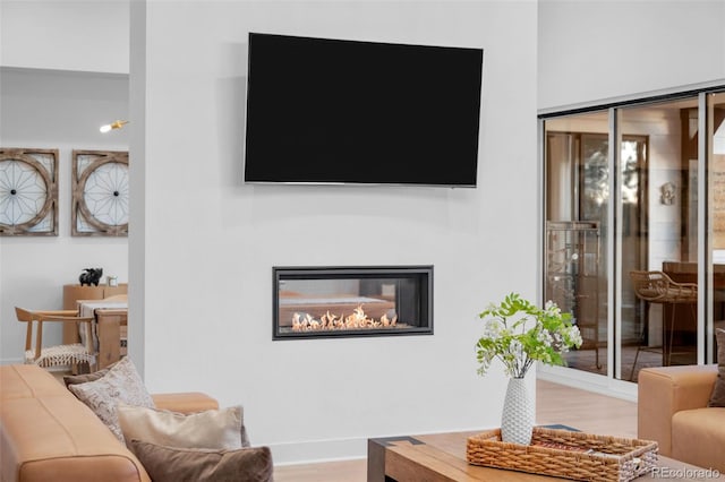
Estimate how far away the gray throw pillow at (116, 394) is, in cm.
300.4
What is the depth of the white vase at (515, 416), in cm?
350.4
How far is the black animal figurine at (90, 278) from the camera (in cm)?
936.7
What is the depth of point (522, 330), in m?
3.471
